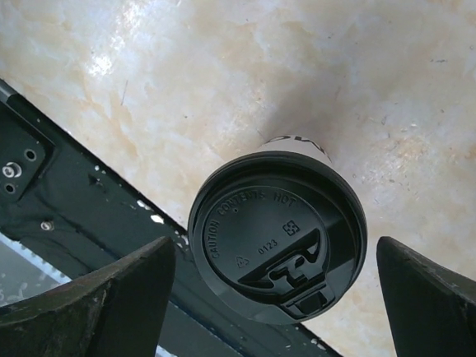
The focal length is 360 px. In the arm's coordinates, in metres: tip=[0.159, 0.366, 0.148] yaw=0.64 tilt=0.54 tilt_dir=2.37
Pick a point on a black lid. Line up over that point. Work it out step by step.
Black lid: pixel (278, 231)
Going straight down, the gripper lands at: (278, 230)
Offset right in the picture ≈ -0.001 m
Offset up in the picture ≈ -0.001 m
Picture right, in the arm's axes = (cos(yaw), sin(yaw)) = (cos(0.64), sin(0.64)) = (0.802, 0.597)
Picture up, in the arm's axes = (-sin(yaw), cos(yaw)) = (-0.597, 0.802)
Move = offset right * picture right + offset up * picture up = -0.001 * (0.802, 0.597) + (-0.001) * (-0.597, 0.802) = (0.000, -0.001) m
New position = tip + move = (0.159, 0.366) + (0.000, -0.001) = (0.159, 0.365) m
Length of the move = sqrt(0.000^2 + (-0.001)^2) = 0.001 m
Lined up before the move (within 0.02 m)? 0.001 < 0.02, so yes
